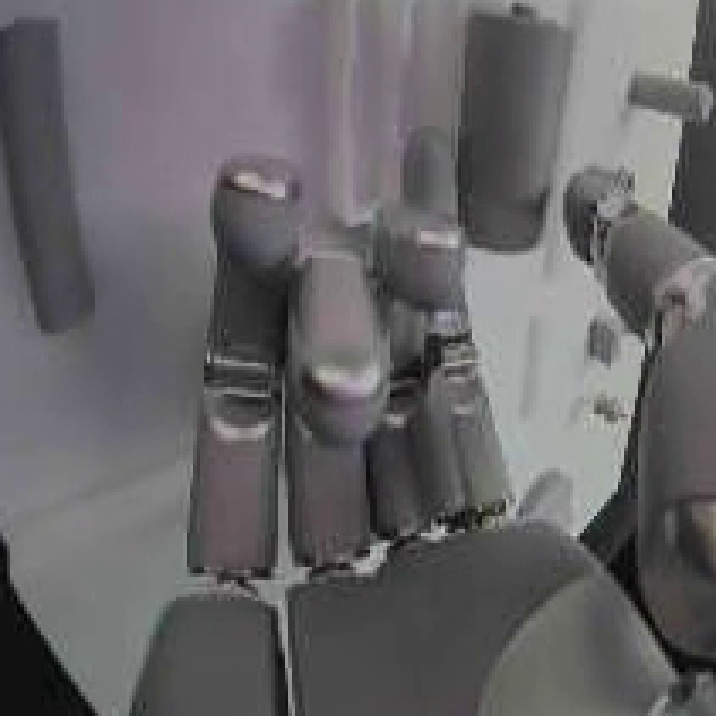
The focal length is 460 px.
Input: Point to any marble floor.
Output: The camera can't see the marble floor from here.
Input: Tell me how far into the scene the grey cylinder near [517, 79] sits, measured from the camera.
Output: 4.6 in from the camera.
